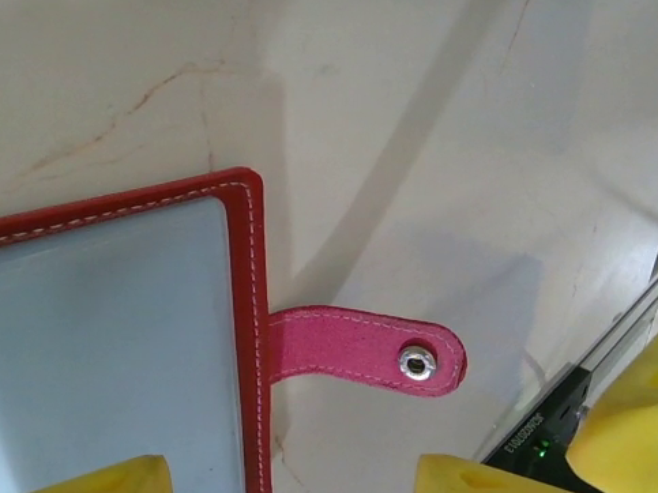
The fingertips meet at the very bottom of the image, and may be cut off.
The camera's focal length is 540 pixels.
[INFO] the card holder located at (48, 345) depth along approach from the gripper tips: 8 mm
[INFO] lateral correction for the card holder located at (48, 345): Left 42 mm
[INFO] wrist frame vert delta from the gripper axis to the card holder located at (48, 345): Up 23 mm
